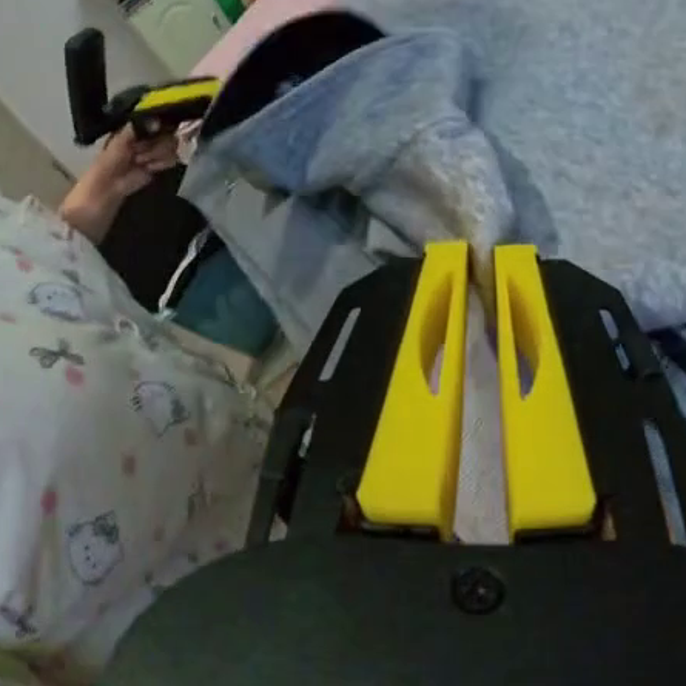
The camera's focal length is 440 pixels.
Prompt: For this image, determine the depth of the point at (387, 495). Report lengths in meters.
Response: 0.069 meters.

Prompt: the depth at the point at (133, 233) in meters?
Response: 1.019 meters.

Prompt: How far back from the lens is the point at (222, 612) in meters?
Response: 0.054 meters.

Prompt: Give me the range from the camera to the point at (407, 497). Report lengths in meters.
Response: 0.068 meters.

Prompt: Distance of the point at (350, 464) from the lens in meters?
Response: 0.074 meters.

